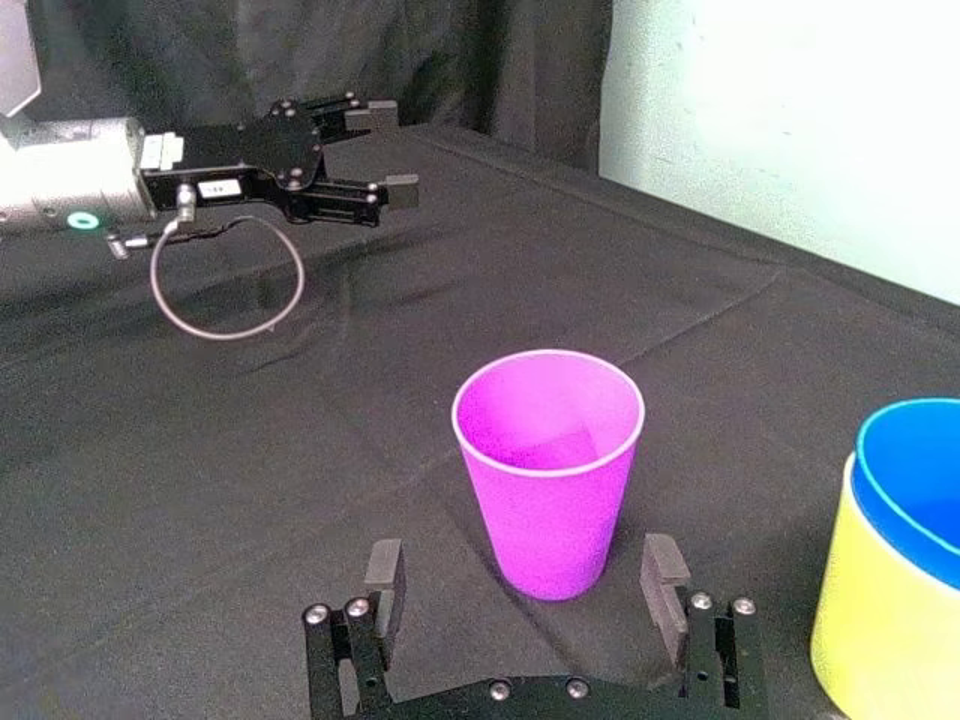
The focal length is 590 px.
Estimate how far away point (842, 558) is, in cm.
16.4
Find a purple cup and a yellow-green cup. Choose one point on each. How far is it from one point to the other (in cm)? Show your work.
Purple cup: at (548, 420), depth ≈ 23.7 cm
Yellow-green cup: at (885, 645), depth ≈ 15.7 cm
Difference in the image plane ≈ 9.8 cm
Depth difference = 23.7 - 15.7 = 8.0 cm
Straight-line distance = sqrt(difference in the image plane^2 + depth difference^2) = sqrt(9.8^2 + 8.0^2) = 12.7 cm
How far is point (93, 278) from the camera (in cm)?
50.4
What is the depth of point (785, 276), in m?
0.41
